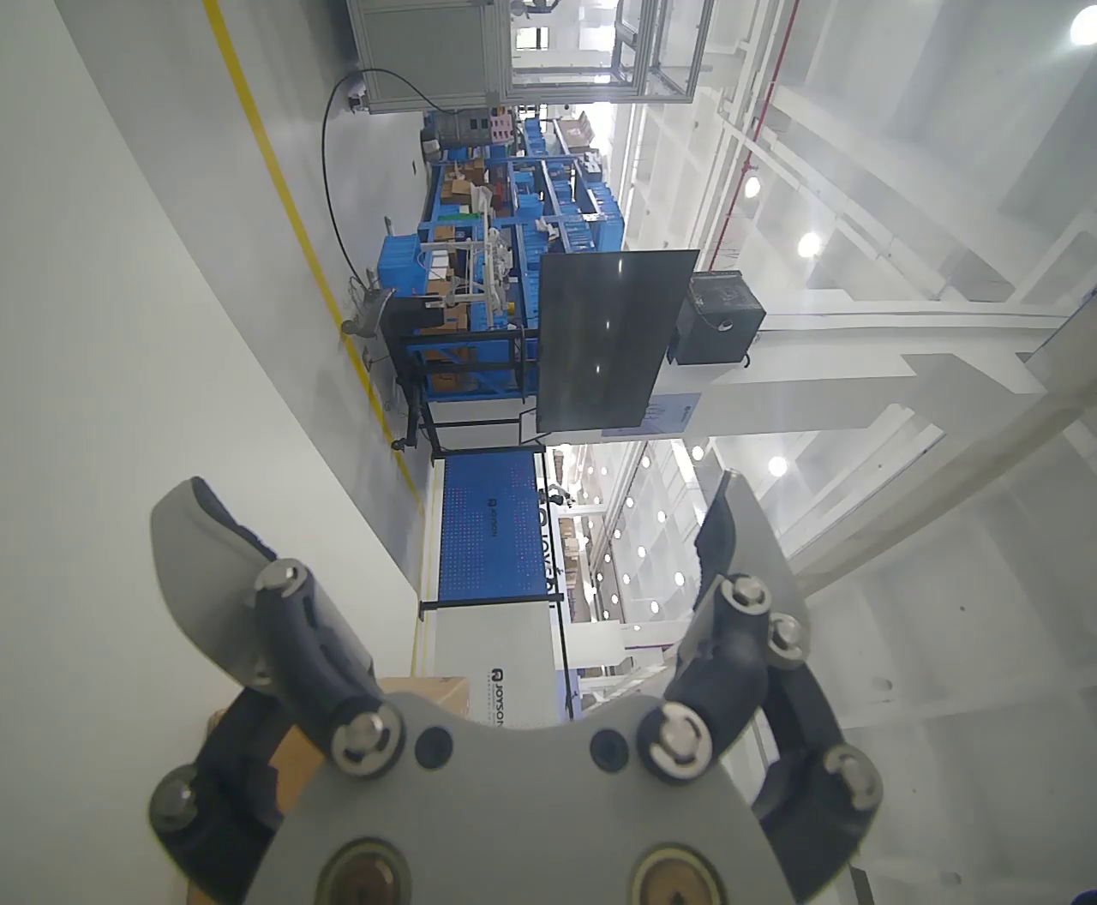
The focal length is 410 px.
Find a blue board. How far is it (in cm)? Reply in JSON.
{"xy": [493, 554], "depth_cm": 346.2}
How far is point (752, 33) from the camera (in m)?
3.805
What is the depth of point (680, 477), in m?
5.480
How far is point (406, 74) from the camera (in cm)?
219.9
